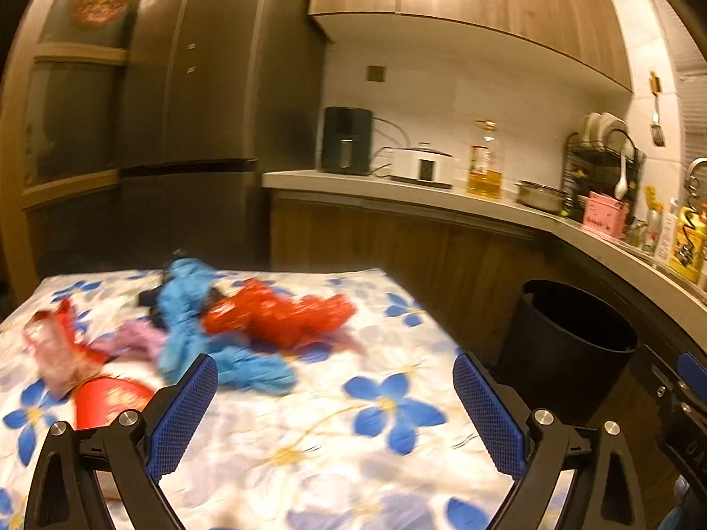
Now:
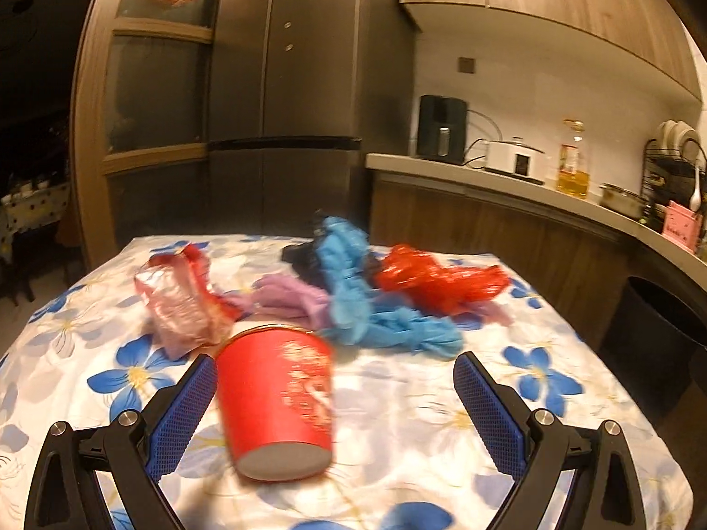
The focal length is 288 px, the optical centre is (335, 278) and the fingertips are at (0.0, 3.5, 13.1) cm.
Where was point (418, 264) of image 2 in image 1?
[245, 304]
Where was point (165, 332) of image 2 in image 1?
[49, 377]
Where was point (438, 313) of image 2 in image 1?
[276, 349]
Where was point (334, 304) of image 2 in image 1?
[165, 349]
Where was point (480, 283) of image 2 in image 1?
[318, 315]
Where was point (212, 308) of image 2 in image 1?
[78, 356]
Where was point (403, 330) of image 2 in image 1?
[229, 369]
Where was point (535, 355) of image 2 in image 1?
[391, 383]
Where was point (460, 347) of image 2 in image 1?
[292, 383]
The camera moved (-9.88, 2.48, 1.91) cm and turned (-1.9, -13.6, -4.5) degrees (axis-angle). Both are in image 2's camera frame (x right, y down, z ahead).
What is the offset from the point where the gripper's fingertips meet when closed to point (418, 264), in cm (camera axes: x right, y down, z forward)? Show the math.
In image 1: (245, 304)
Lens distortion: small
Corrected for the turn = (245, 304) rotated by (1.9, 13.6, 4.5) degrees = (315, 289)
Parallax in x = 315 − 418 = -103 px
Pixels from centre = 315 − 335 = -20 px
Depth = (focal length × move right − pixels from centre × move ahead) / parallax = (288 × (-9.88) − (-20) × 1.91) / (-103) = (-2845.44 − (-38.2)) / (-103) = -2807.24 / (-103) = 27.3 cm
Right of the camera ≈ 8.1 cm
Down from the camera ≈ -1.4 cm
From the fingertips = (right, down, depth) − fingertips = (8.1, -1.4, 27.3) − (0.0, 3.5, 13.1) = (8.1, -4.9, 14.2) cm
If I closed now, would that point be between the fingertips? no
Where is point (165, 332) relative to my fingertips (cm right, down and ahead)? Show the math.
In image 1: (49, 377)
Lens distortion: too large to triangulate
Depth ≈ 19.6 cm
Right of the camera ≈ -13.4 cm
Down from the camera ≈ 4.3 cm
From the fingertips = (right, down, depth) − fingertips = (-13.4, 4.3, 19.6) − (0.0, 3.5, 13.1) = (-13.4, 0.8, 6.5) cm
If I closed now, would that point be between the fingertips? no
